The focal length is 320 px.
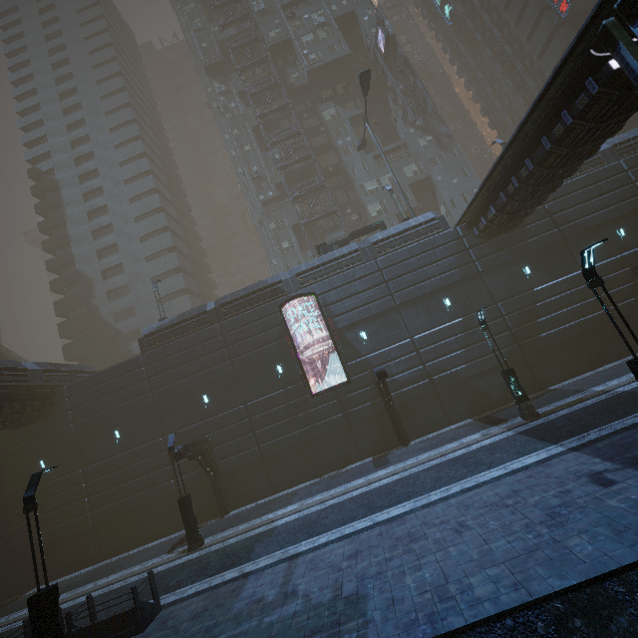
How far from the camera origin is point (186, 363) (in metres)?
22.6

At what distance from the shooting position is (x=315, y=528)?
1244 cm

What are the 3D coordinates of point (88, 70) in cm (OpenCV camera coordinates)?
(-3443, -3711, 4759)

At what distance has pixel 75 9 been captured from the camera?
50375 mm

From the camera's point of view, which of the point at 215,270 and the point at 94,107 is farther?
the point at 215,270

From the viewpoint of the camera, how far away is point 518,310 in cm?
2092

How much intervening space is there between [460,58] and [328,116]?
30.2 m

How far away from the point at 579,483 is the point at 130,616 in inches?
544

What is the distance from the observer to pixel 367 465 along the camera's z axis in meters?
18.6

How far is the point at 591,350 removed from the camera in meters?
20.0

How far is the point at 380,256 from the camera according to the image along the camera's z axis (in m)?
23.1

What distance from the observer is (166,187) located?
47.2 metres

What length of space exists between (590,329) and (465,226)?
399 inches

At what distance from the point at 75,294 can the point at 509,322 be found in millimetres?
47680

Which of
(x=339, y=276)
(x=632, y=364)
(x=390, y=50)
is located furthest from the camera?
(x=390, y=50)

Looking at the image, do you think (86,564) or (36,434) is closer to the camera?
(86,564)

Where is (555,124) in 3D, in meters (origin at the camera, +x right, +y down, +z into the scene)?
(9.74, -8.02, 13.12)

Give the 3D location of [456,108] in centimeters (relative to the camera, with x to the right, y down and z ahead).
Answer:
(2919, -4490, 6794)

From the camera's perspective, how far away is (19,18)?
51406 millimetres

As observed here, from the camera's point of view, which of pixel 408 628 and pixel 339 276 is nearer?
pixel 408 628

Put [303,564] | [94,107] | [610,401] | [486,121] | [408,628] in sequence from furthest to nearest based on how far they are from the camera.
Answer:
[486,121] > [94,107] > [610,401] > [303,564] > [408,628]

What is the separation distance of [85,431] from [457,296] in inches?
1073

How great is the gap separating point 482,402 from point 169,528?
2156 centimetres
